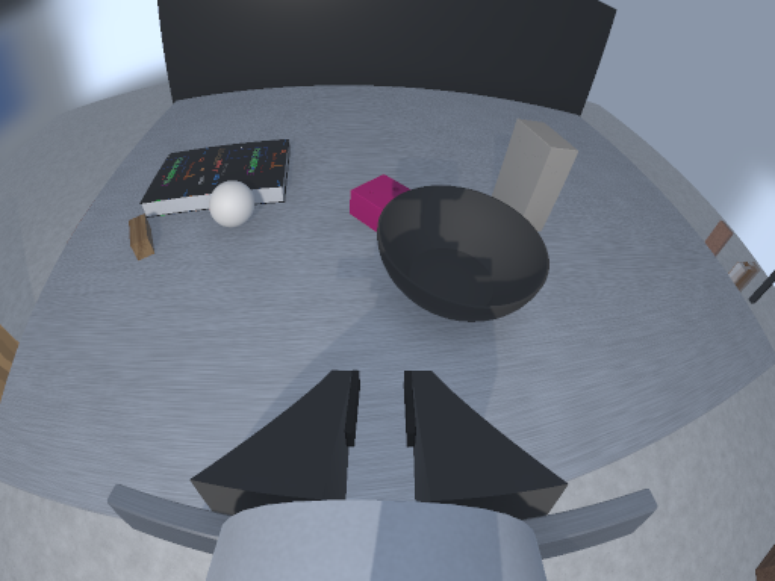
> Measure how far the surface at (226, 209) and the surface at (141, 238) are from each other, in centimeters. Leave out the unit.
11
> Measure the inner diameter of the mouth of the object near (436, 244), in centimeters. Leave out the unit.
16
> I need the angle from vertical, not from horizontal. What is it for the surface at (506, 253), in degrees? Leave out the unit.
38
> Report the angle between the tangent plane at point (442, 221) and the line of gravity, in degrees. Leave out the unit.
37
